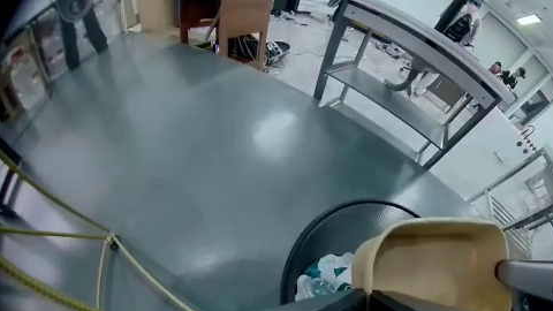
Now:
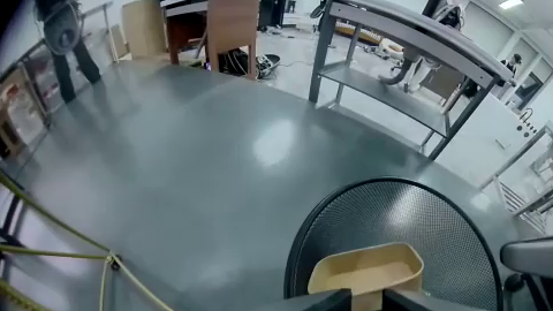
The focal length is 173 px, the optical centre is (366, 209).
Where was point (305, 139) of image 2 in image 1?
[306, 138]
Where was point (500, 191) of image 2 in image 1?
[490, 205]
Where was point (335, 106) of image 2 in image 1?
[339, 104]
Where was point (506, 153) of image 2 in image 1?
[502, 167]
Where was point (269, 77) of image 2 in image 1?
[276, 65]
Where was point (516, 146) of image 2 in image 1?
[513, 163]
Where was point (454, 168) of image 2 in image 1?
[447, 178]
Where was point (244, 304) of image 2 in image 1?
[237, 292]
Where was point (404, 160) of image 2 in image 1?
[399, 168]
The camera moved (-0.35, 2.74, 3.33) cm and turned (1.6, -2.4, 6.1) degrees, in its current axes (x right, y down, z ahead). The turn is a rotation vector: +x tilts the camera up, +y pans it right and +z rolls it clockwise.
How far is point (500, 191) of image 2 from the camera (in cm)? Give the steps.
Same point in image 1: (490, 205)
Lens distortion: too large to triangulate
Estimated depth ≈ 104.6 cm
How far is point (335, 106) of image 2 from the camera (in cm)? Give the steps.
Same point in image 1: (339, 104)
Lens distortion: too large to triangulate
Estimated depth ≈ 98.3 cm
